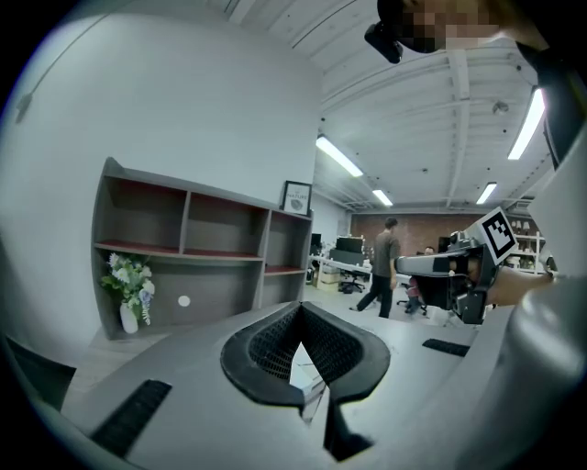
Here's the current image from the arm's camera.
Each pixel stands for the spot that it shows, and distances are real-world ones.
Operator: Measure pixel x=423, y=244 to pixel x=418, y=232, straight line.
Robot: 44 cm
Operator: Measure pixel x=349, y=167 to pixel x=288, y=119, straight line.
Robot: 176 cm
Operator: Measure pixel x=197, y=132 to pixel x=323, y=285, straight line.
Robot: 343 cm
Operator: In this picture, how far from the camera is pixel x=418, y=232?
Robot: 389 cm
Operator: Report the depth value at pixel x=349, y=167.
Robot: 217 cm
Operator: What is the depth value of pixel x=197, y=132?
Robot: 45 cm
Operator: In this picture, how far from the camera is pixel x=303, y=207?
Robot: 74 cm
